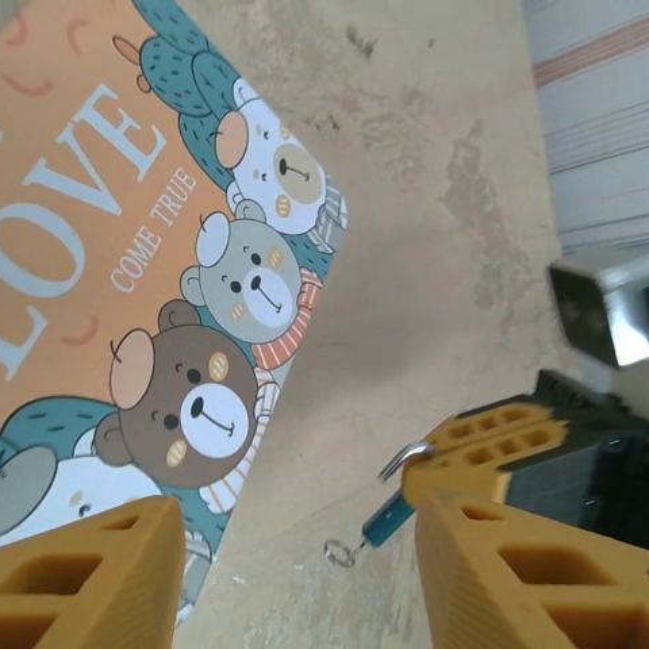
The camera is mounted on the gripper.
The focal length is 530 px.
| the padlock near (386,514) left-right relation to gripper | right |
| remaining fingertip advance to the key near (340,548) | 15 cm |
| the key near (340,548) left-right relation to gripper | right |
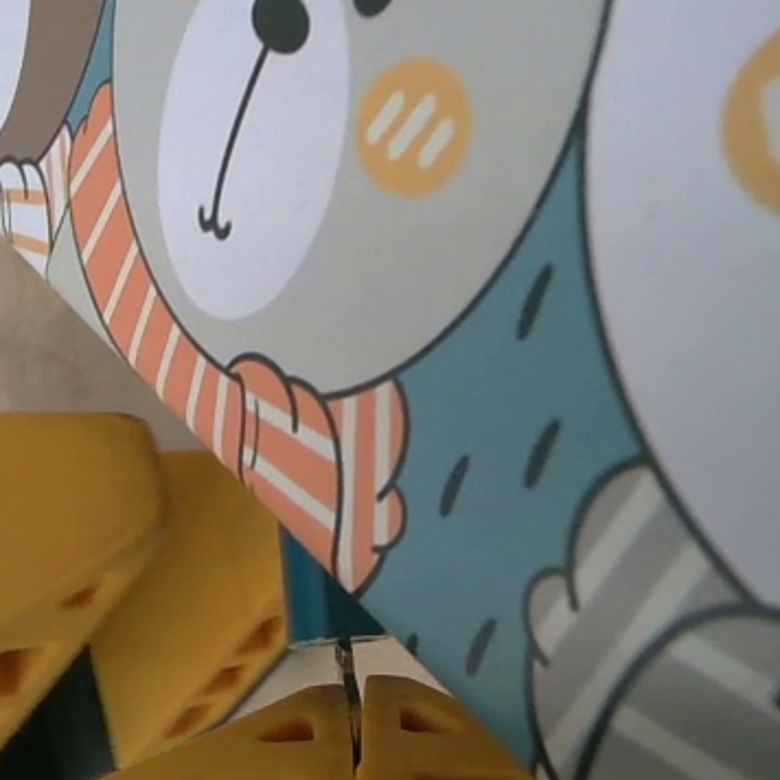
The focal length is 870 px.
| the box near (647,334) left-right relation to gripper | right |
